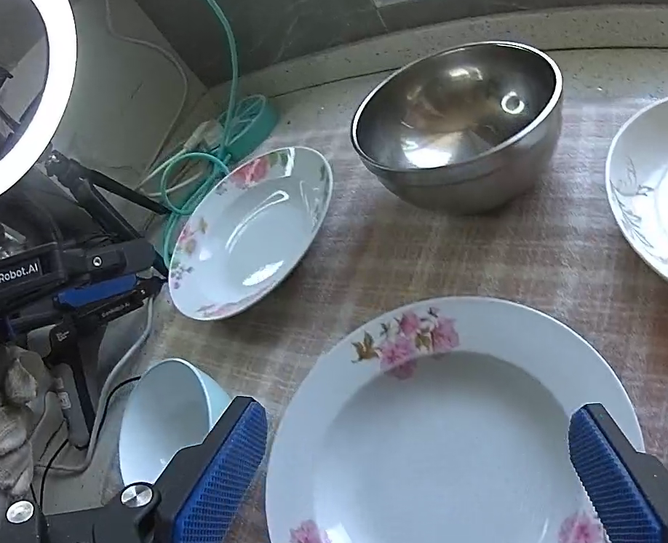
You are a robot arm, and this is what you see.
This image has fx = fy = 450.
The range from the camera to the surface at <499, 224> is 28.2 cm.
The surface at <488, 263> is at a depth of 27.0 cm.
From the viewpoint, the surface at <196, 431> is farther than the surface at <629, 405> by approximately 14.1 cm.
